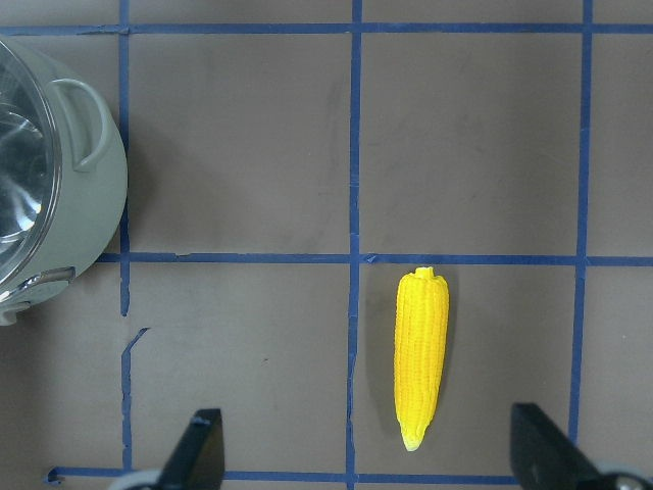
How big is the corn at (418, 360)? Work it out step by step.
Actual size ≈ 19.0 cm
Edge pixels: (413, 451), (424, 267)
Apparent size = √((424 − 413)² + (451 − 267)²) = 184 px
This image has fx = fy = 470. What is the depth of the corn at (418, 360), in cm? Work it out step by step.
Depth = focal length × actual size ÷ apparent size = 470 × 19.0 ÷ 184 = 48.5 cm
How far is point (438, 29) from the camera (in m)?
0.484
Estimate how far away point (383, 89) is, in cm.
48.9
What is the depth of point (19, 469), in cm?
52.0
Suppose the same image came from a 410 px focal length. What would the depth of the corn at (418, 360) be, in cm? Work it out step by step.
Depth = focal length × actual size ÷ apparent size = 410 × 19.0 ÷ 184 = 42.3 cm
